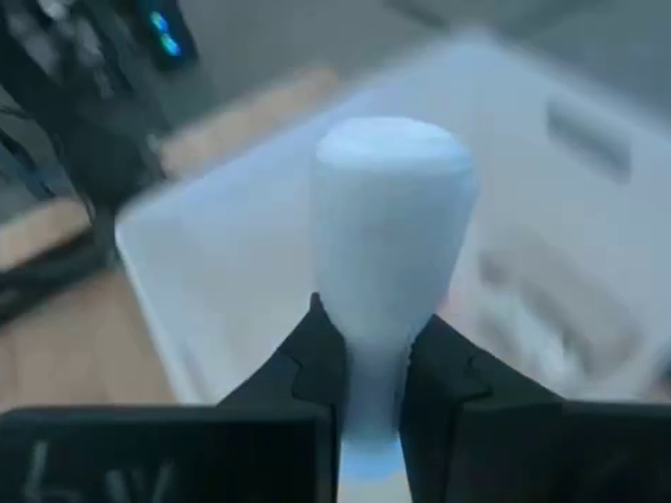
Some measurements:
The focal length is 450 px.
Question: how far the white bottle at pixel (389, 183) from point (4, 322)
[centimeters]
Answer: Close to 67.4 cm.

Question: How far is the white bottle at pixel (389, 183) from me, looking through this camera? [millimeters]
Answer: 74 mm or so.

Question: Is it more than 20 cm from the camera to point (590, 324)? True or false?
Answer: True

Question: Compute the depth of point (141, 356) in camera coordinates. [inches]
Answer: I'd estimate 20.2 in.

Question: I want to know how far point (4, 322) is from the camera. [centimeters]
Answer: About 57.0 cm.

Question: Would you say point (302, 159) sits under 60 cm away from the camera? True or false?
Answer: True

